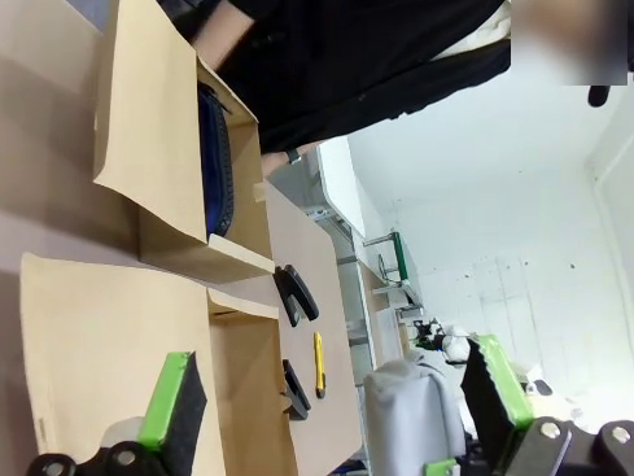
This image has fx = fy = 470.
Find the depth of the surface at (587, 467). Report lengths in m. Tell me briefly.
That's 0.084 m.
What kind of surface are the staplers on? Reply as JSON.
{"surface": "table"}
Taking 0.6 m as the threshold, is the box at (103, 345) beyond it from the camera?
No.
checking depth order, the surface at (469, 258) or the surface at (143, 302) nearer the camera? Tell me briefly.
Going with the surface at (143, 302).
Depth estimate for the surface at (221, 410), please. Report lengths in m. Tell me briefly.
Maybe 0.583 m.
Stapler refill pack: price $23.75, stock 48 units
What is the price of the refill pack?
$23.75
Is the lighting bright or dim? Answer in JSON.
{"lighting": "bright"}
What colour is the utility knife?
The utility knife is yellow.
